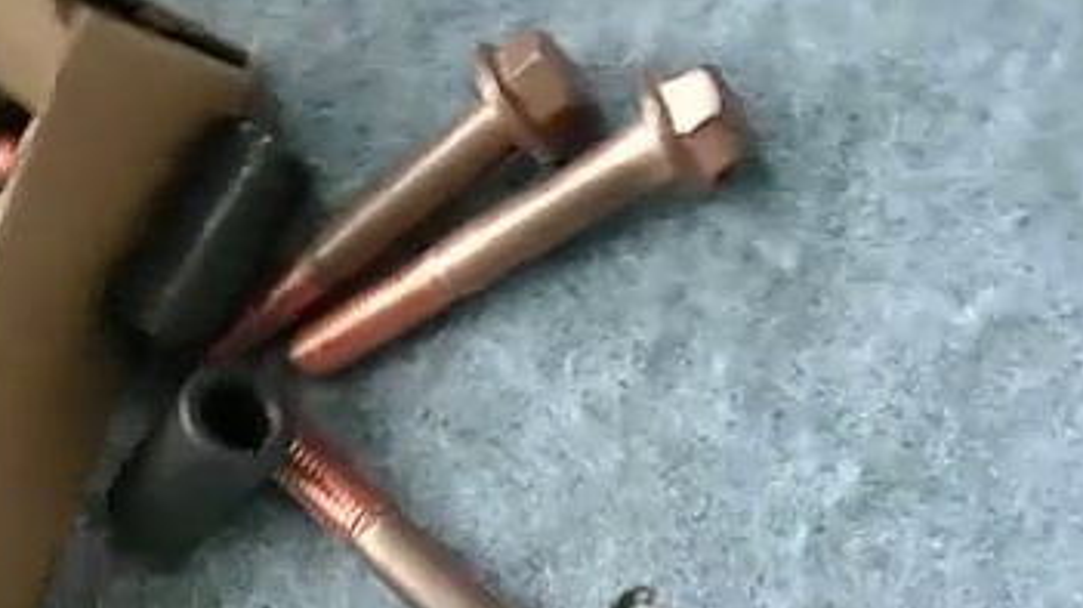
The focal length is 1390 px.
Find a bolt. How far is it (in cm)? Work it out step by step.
Location: (683, 137)
Edge pixels: (396, 339), (734, 95)
Size in pixels = √((734 - 396)² + (339 - 95)²) = 417 px
Physical size ≈ 6.0 cm
Distance = focal length · physical size / size in pixels = 1390 · 6.0 / 417 = 20.0 cm
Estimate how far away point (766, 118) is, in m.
0.192
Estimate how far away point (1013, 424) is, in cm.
18.1
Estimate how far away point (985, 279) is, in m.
0.182
